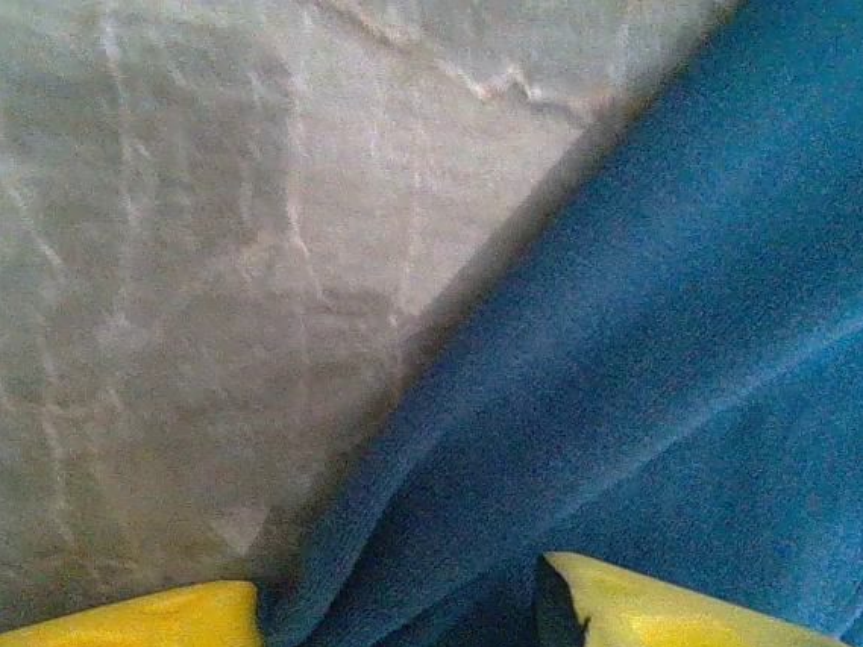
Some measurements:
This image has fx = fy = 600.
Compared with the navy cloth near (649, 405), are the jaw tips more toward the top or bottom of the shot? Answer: Bottom.
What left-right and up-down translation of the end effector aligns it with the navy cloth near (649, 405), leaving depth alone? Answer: Right 1.5 in / up 1.2 in.
